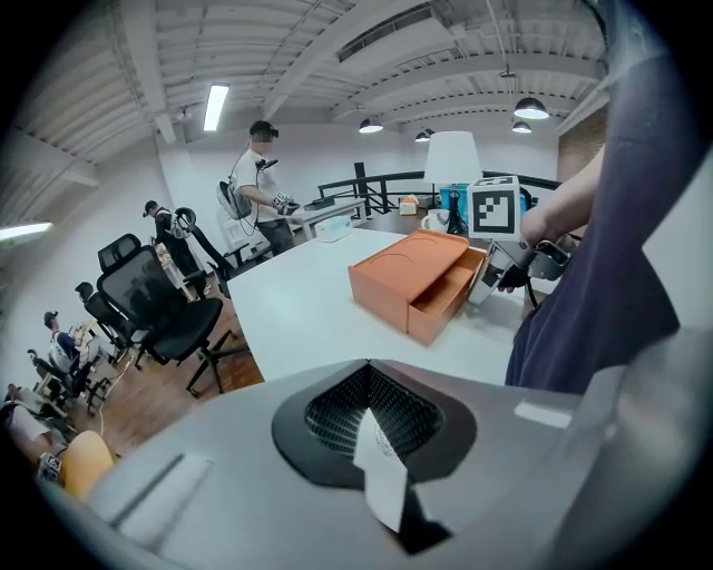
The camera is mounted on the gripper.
**Give the depth of point (295,150) relative to the camera. Give it in cm. Return JSON.**
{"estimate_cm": 270}

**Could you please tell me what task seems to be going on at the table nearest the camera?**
Someone seems to be using hand-held grippers to work with a small drawer unit.

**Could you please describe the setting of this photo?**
It is a large indoor workspace with white walls, office chairs and several people in it.

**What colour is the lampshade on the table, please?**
White

**The box near (419,274) is how far from the camera, in cm? Return JSON.**
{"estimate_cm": 28}

